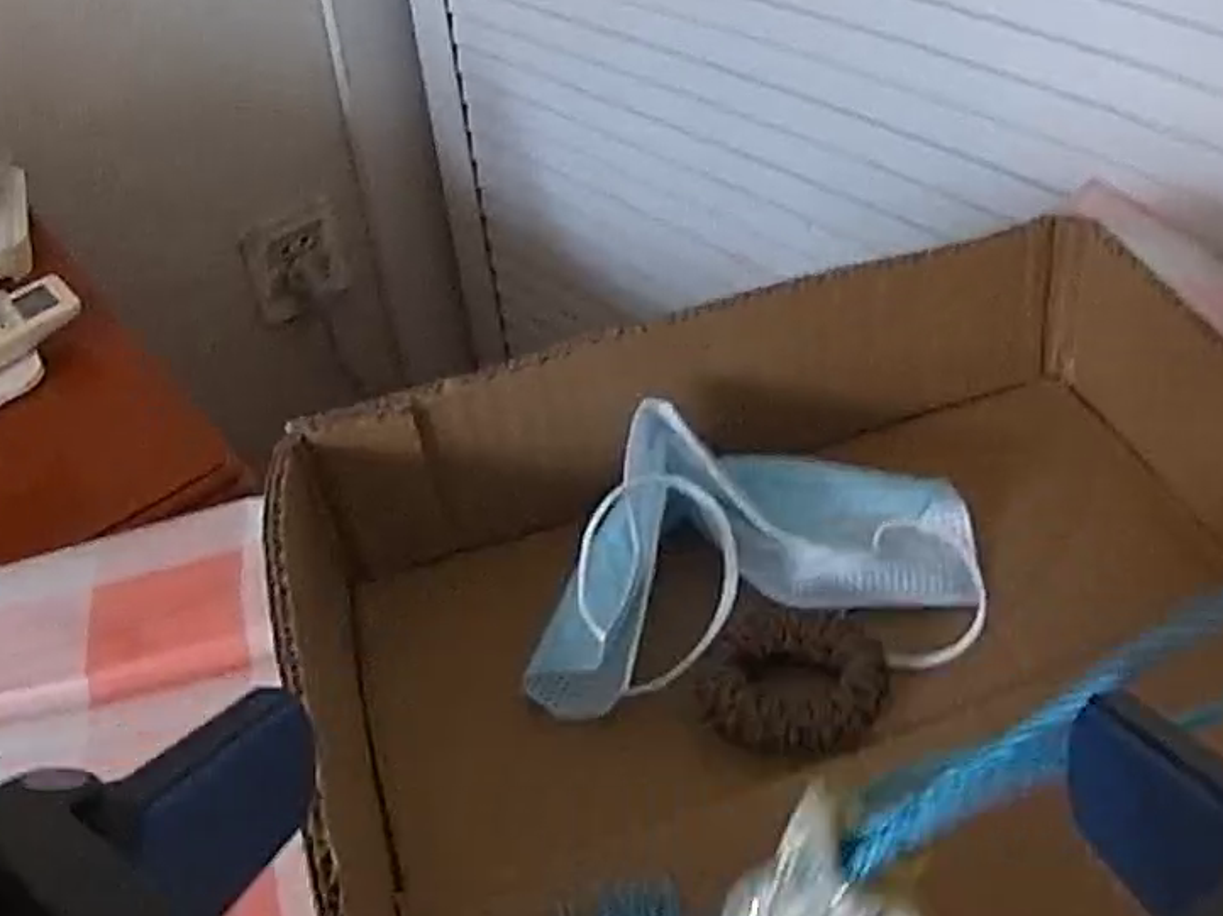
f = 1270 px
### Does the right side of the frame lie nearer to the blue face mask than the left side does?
yes

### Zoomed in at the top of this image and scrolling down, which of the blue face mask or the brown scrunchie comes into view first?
the blue face mask

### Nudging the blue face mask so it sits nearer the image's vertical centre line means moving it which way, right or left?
left

